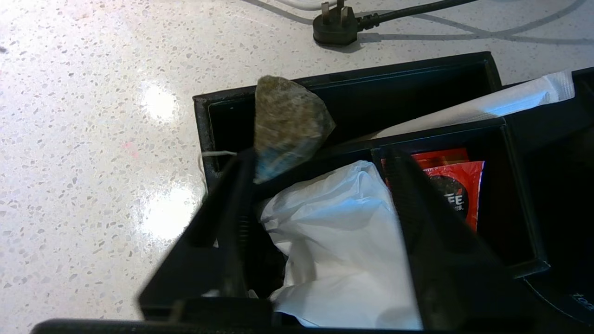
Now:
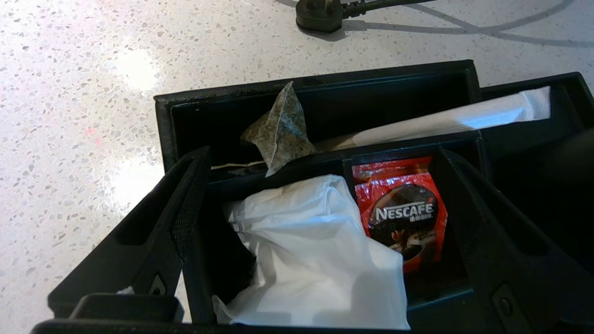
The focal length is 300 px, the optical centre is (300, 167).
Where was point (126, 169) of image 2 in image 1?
[160, 178]
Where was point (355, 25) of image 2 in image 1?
[369, 37]
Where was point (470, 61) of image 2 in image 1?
[488, 53]
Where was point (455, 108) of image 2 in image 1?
[476, 98]
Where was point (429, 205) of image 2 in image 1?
[458, 196]
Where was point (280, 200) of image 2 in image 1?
[313, 188]
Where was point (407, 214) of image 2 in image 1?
hidden
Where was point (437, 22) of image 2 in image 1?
[449, 29]
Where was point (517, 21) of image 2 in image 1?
[528, 24]
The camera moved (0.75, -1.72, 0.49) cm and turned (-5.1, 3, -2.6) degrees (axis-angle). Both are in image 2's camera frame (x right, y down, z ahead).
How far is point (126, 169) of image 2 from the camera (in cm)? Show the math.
Match in image 1: (160, 178)
Lens distortion: small
Corrected for the turn = (160, 178) rotated by (5.1, -3, 2.6) degrees = (140, 144)
Parallax in y = 144 - 169 = -25 px
Pixels from centre = 144 - 167 = -23 px
Depth = (focal length * move down - pixels from centre * move ahead) / parallax = (300 * (-1.72) - (-23) * 0.49) / (-25) = (-516 - (-11.27)) / (-25) = -504.73 / (-25) = 20.2 cm
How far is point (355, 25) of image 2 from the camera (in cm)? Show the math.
Match in image 1: (369, 37)
Lens distortion: small
Corrected for the turn = (369, 37) rotated by (5.1, -3, 2.6) degrees = (362, 9)
Parallax in y = 9 - 25 = -16 px
Pixels from centre = 9 - 167 = -158 px
Depth = (focal length * move down - pixels from centre * move ahead) / parallax = (300 * (-1.72) - (-158) * 0.49) / (-16) = (-516 - (-77.42)) / (-16) = -438.58 / (-16) = 27.4 cm
